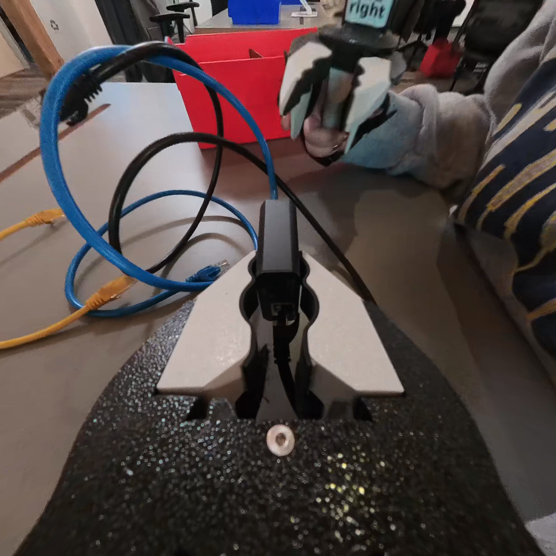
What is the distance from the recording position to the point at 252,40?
1.410 feet

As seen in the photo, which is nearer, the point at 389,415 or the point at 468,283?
the point at 389,415

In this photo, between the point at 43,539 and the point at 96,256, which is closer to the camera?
the point at 43,539

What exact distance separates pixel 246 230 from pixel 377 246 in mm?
139

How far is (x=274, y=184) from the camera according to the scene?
189mm

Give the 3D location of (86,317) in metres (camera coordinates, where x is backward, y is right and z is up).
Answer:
(-0.191, -0.157, -0.033)

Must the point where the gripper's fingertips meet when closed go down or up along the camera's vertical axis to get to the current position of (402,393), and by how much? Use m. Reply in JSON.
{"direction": "down", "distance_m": 0.048}

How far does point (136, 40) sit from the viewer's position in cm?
146.7

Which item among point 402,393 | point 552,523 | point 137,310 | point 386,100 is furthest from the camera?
point 386,100

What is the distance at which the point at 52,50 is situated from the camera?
2.391 m

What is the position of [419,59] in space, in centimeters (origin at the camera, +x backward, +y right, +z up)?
(-325.7, 197.1, 305.1)

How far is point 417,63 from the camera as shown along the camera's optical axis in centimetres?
323.3

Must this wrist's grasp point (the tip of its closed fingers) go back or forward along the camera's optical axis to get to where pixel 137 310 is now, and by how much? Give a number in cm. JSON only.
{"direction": "forward", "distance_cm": 3.8}

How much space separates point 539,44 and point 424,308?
0.856ft

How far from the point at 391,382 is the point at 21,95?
4509 millimetres

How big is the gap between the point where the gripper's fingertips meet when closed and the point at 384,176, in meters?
0.254

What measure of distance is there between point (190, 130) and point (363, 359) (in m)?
0.485

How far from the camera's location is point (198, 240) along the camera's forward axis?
0.805ft

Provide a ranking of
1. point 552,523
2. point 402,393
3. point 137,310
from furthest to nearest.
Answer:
point 137,310, point 552,523, point 402,393

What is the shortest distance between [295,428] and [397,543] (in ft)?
0.074

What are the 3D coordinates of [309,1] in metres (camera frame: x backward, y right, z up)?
(-2.250, 0.309, 2.672)

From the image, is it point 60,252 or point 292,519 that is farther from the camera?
point 60,252

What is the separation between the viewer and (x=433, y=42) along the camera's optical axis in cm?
292.9

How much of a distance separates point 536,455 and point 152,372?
210 millimetres

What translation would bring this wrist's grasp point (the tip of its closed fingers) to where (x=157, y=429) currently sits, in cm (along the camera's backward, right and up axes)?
(9.7, -2.8, -5.2)

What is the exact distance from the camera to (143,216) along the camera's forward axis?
270mm

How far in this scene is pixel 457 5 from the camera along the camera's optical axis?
281.8cm
